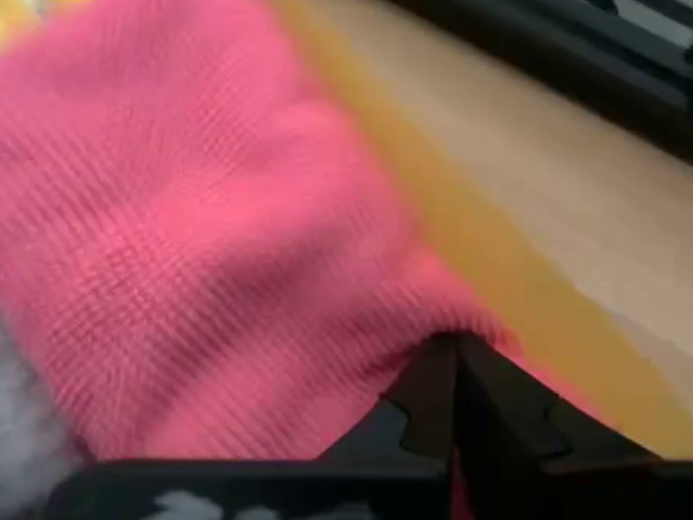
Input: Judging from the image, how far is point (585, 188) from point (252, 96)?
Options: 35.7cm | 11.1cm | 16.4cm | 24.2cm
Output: 11.1cm
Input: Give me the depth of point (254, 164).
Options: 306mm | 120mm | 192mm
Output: 120mm
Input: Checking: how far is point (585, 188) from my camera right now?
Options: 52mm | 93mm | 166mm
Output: 166mm
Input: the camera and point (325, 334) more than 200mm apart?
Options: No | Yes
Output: No
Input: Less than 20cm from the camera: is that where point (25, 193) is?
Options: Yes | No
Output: Yes
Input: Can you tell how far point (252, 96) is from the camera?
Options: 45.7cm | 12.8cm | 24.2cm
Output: 12.8cm
